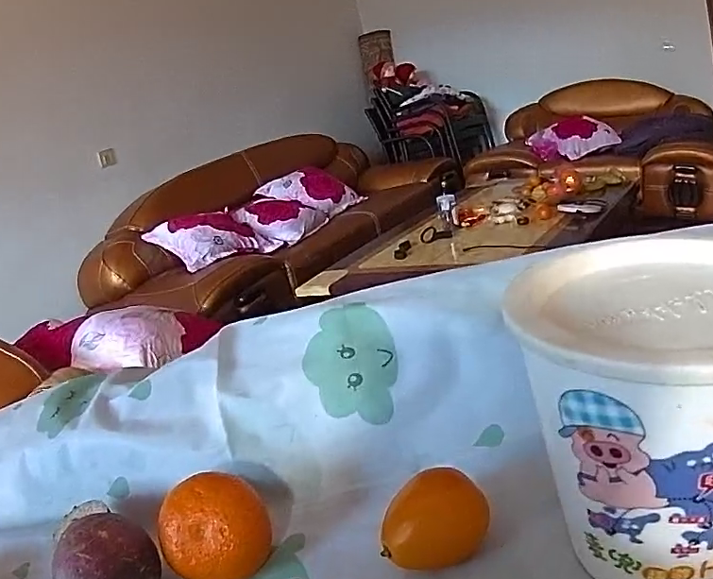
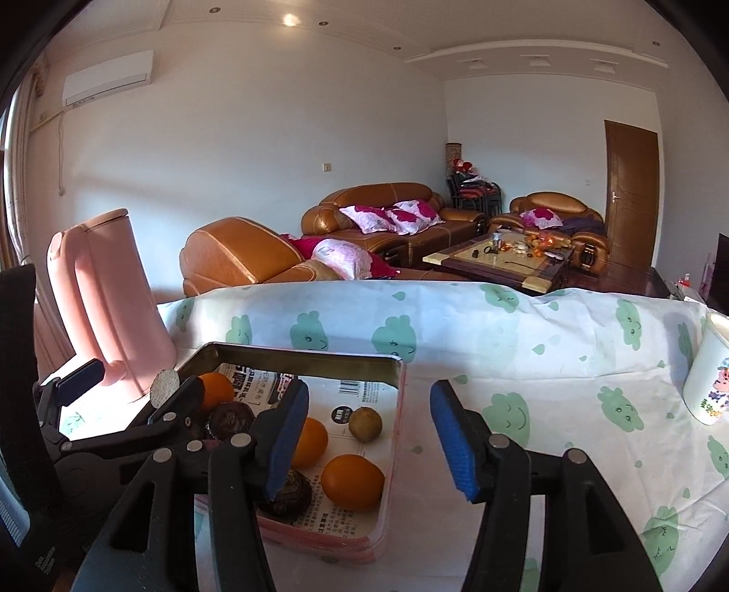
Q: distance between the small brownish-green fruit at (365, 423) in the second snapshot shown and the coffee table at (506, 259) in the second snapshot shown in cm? 166.8
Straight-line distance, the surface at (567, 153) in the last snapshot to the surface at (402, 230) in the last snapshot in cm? 294.0
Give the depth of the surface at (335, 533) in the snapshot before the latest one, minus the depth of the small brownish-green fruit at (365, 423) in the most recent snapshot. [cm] 3.2
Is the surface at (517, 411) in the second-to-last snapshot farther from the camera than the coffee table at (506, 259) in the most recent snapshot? no
